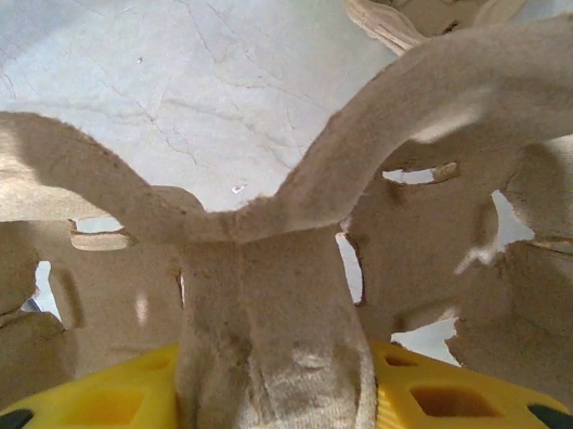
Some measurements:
### Report the depth value at the point at (60,226). Measure in inches. Digits only.
4.0

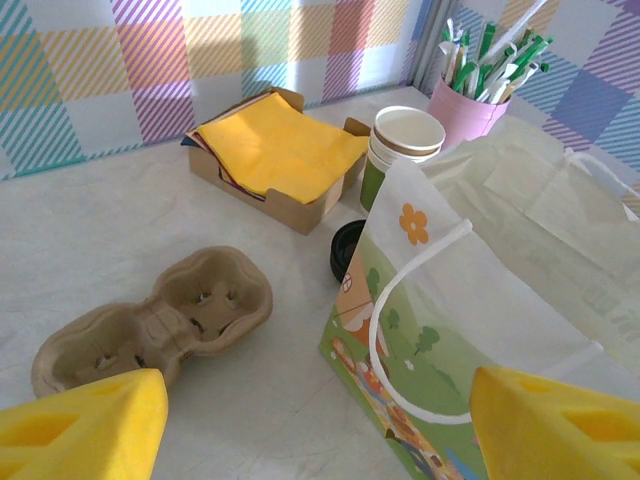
### Report the depth value at the point at (619,250). Measure in inches. Digits only.
10.0

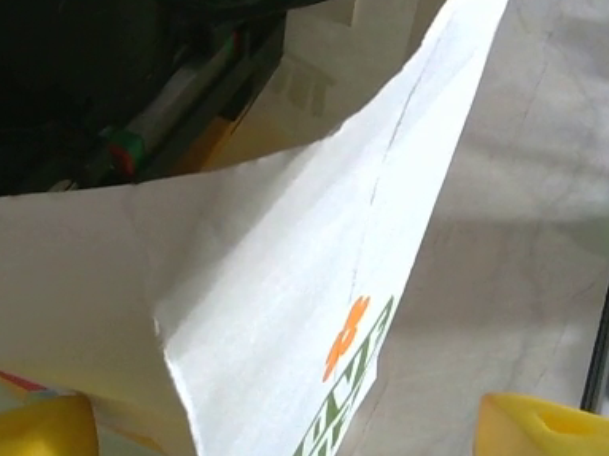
### Report the depth value at the point at (91,126). Measure in inches. Digits only.
4.2

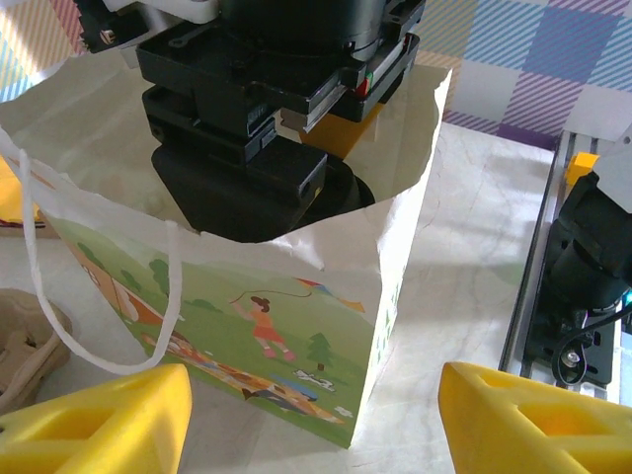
### Report the depth value at the point at (373,276). Measure in inches. Digits only.
4.9

